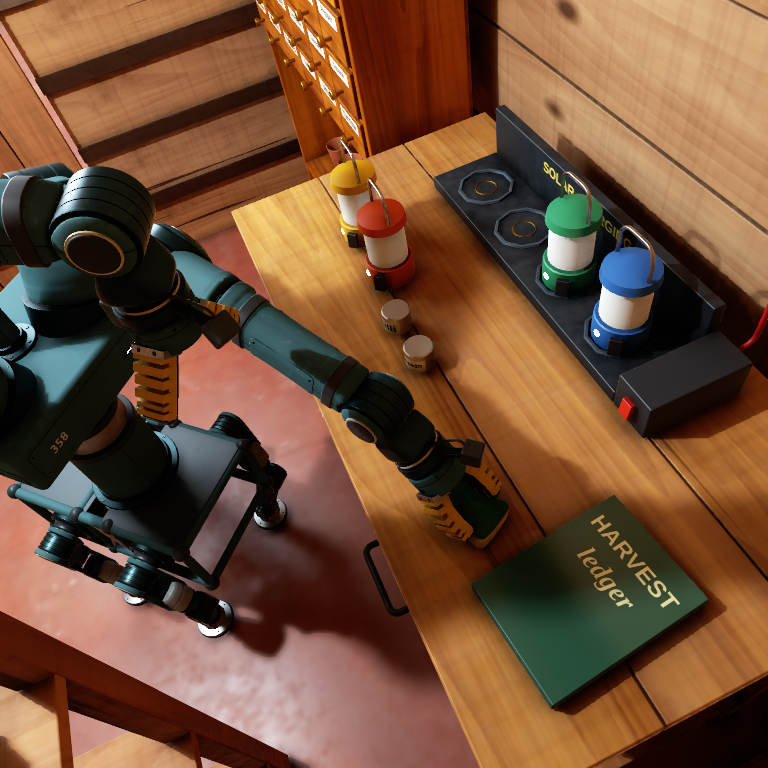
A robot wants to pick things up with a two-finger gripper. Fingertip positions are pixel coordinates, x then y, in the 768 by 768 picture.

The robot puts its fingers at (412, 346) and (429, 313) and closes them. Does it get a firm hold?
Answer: No

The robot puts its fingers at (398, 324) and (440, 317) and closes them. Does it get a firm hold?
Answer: No

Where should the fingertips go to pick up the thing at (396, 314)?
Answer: [[378, 326], [417, 318]]

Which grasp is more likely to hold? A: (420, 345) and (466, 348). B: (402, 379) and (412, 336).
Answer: B

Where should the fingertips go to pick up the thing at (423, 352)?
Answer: [[399, 362], [441, 355]]

